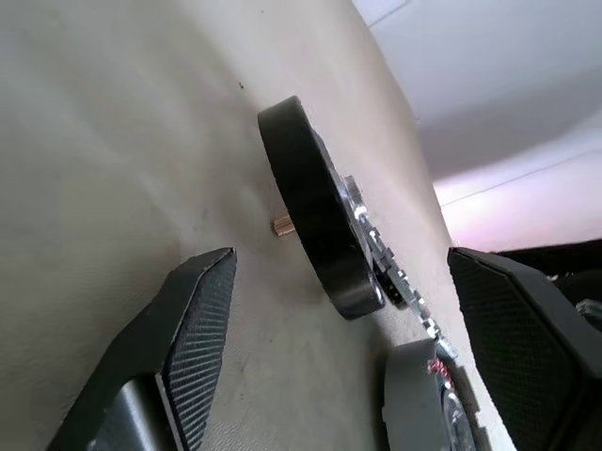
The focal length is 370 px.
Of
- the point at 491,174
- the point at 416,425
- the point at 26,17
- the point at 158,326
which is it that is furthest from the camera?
the point at 491,174

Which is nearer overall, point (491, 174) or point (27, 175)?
point (27, 175)

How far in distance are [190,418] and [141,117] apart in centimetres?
8.1

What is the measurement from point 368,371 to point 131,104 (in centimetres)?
14.6

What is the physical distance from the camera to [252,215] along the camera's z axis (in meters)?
0.14

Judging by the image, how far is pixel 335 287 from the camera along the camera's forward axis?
104mm

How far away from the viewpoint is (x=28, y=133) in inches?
3.00

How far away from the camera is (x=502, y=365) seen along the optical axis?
0.07 m

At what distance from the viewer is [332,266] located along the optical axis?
103mm

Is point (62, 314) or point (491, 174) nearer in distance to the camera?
point (62, 314)

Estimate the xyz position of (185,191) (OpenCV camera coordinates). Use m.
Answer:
(-0.033, -0.010, 0.110)

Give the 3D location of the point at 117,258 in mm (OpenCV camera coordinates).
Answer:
(-40, 7, 82)

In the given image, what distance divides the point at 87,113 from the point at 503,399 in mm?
116

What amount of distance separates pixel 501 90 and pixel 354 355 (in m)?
0.81

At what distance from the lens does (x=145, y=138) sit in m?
0.10

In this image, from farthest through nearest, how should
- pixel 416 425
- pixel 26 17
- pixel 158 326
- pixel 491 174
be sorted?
pixel 491 174 → pixel 416 425 → pixel 26 17 → pixel 158 326

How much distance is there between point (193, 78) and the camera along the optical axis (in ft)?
0.45

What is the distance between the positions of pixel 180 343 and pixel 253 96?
0.14 m

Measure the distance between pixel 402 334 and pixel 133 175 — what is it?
0.627 ft

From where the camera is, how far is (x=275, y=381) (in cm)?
11.3

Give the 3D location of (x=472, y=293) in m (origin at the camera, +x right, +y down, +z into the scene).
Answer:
(0.043, 0.017, 0.091)

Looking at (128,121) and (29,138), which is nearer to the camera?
(29,138)

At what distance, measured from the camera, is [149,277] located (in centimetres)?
8.7
